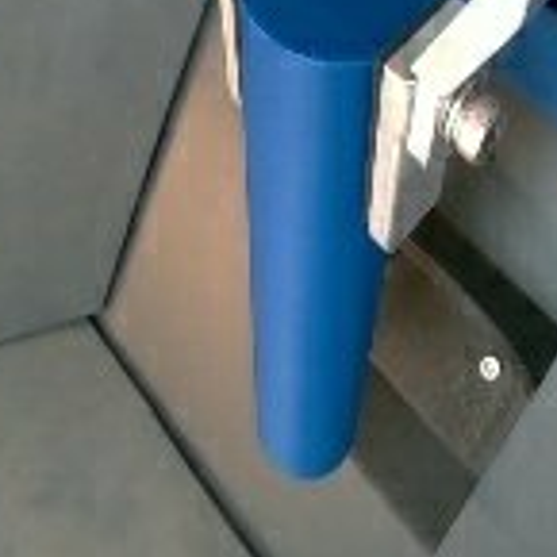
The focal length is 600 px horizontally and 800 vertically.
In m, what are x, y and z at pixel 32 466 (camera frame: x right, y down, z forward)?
(-0.185, 0.107, 0.462)

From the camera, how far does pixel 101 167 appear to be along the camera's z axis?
440mm

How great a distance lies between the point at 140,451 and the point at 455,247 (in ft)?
0.888

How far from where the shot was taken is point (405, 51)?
108 mm

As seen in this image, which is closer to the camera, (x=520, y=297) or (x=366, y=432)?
(x=520, y=297)

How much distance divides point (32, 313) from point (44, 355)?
0.090 feet

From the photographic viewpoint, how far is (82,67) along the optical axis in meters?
0.408

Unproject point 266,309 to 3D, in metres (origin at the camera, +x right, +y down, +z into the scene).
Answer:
(-0.003, 0.006, 0.172)

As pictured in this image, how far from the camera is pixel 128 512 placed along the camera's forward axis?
1.453ft

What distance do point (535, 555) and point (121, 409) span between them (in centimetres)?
30.4

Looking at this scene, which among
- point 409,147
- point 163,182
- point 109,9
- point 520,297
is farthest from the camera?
point 163,182

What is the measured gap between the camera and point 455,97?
0.335ft

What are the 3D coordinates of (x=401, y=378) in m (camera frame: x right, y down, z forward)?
(0.071, 0.043, 0.346)

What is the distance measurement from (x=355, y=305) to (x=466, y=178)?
7.14 inches

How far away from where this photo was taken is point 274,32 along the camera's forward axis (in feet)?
0.375

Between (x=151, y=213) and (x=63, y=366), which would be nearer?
(x=151, y=213)

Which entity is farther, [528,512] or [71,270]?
[71,270]

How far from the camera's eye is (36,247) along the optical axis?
1.521ft

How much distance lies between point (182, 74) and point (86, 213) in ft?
0.358

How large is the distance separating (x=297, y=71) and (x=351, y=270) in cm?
4.9

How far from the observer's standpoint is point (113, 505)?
446mm

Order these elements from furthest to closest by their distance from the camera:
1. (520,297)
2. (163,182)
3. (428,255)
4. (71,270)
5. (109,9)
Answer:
1. (71,270)
2. (163,182)
3. (109,9)
4. (520,297)
5. (428,255)

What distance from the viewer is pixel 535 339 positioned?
27.5 cm
